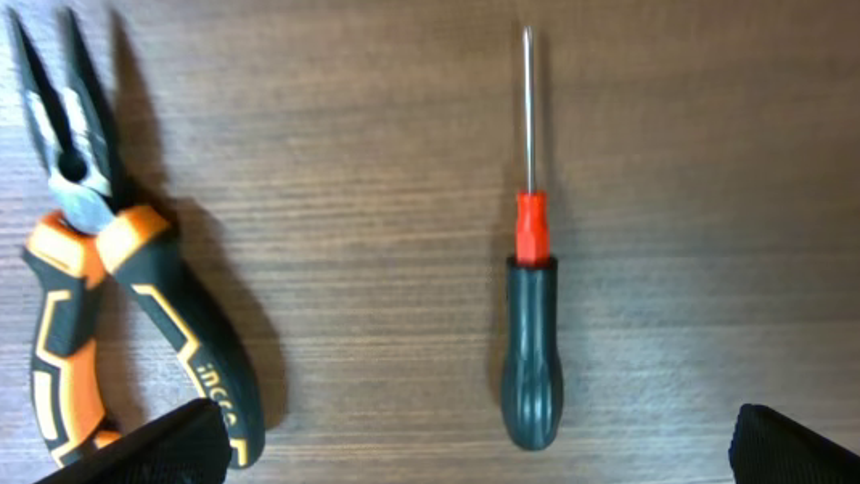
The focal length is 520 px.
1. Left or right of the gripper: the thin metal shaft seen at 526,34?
right
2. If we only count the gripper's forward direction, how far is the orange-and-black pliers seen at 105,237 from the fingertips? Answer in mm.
about 75 mm
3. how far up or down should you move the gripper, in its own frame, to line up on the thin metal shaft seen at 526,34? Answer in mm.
61 mm up
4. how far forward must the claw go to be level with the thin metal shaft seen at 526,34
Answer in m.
about 0.103 m
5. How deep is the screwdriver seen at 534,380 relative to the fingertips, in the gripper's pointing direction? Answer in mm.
about 74 mm
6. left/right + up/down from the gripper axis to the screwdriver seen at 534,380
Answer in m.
0.019 m right, then 0.051 m down
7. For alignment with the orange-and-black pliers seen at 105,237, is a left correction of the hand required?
yes
